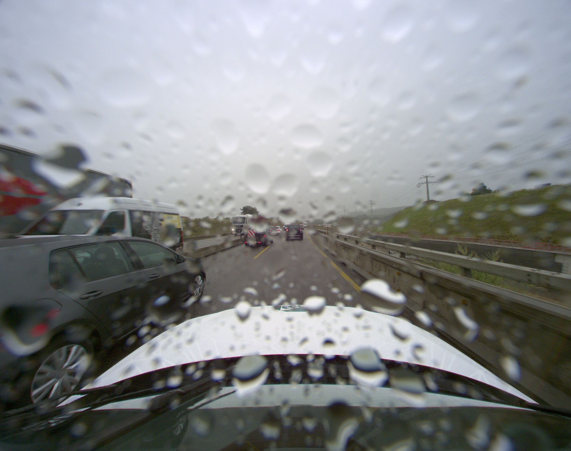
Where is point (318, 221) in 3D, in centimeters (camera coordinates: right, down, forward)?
(228, -22, 1703)

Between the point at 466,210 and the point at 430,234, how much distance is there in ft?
41.6

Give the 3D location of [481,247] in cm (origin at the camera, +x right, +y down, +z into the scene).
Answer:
(4109, 497, 4586)

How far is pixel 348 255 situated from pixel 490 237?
5881cm

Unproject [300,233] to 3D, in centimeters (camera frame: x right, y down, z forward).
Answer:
(106, 88, 2061)

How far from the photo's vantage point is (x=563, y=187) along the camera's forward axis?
48.7 metres

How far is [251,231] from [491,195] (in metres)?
92.3

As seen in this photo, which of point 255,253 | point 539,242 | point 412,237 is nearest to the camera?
point 255,253

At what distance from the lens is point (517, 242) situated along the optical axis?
40566 millimetres

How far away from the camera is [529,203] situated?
49.1 meters

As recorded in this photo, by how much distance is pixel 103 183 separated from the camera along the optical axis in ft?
31.0

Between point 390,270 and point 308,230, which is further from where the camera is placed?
point 308,230

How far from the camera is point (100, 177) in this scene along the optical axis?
9.37 metres

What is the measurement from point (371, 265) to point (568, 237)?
5045 centimetres

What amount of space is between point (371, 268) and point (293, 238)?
1522 cm

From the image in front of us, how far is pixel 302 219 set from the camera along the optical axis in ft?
56.1

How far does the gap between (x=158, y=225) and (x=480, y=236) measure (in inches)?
2580

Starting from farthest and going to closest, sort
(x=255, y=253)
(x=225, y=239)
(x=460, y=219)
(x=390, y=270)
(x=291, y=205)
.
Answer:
1. (x=460, y=219)
2. (x=291, y=205)
3. (x=225, y=239)
4. (x=255, y=253)
5. (x=390, y=270)

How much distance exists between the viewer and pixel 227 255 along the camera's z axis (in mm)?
11418

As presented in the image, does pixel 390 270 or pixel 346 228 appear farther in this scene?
pixel 346 228

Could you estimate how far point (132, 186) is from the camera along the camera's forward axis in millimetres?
11200

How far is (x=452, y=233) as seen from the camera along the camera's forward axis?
62.6m
